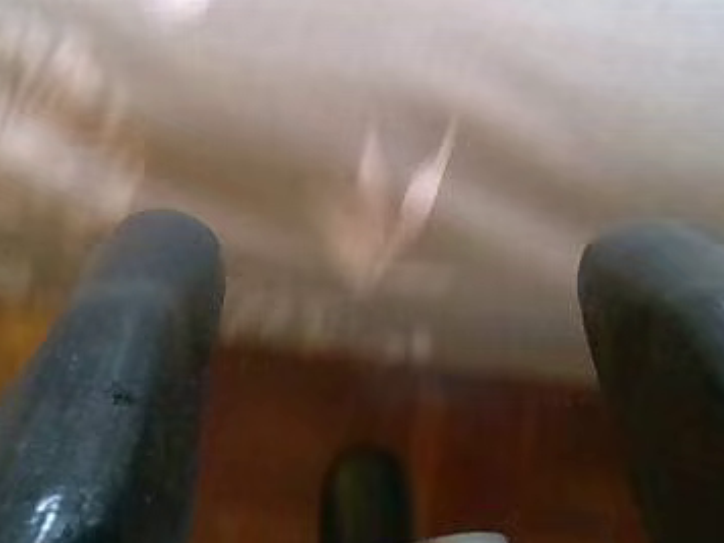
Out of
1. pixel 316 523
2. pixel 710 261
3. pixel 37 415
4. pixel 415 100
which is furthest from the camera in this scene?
pixel 316 523

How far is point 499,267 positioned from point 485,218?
22 mm

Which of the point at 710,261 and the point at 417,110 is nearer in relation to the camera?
the point at 710,261

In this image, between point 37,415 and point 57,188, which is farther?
point 57,188

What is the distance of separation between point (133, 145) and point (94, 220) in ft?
0.116

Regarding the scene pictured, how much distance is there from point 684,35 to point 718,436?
8.58 inches

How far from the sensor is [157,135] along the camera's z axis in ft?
0.888

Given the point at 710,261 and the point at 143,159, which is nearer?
the point at 710,261

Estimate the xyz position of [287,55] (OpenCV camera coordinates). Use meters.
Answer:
(-0.025, -0.069, 0.257)

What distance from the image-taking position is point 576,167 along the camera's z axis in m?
0.267

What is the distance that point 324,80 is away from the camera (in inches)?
10.19

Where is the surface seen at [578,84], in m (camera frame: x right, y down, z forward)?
(0.068, -0.060, 0.259)

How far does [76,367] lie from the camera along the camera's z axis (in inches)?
2.57

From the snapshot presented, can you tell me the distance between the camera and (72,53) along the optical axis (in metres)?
0.260

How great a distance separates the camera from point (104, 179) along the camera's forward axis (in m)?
0.281

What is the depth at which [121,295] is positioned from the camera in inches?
2.89

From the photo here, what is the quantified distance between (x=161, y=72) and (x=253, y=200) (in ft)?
0.176

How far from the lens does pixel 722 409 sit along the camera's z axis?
7.1 centimetres

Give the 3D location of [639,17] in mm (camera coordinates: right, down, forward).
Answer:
(88, -81, 257)

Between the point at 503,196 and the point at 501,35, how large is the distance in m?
0.053

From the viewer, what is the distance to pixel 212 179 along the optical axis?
28.0 cm

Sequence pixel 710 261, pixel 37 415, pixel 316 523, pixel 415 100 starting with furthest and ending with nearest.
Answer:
pixel 316 523 > pixel 415 100 > pixel 710 261 > pixel 37 415

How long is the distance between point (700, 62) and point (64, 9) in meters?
0.205
